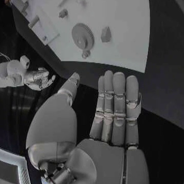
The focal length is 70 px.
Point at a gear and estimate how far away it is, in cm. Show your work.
Location: (82, 36)
Endpoints: (76, 24), (89, 49)
Span in pixels = sqrt((89 - 76)^2 + (49 - 24)^2) = 28 px
Physical span ≈ 5.7 cm
Distance = focal length * physical span / span in pixels = 70 * 5.7 / 28 = 14.2 cm
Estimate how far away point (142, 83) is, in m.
0.157
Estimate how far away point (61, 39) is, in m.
0.197
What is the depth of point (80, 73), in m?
0.346
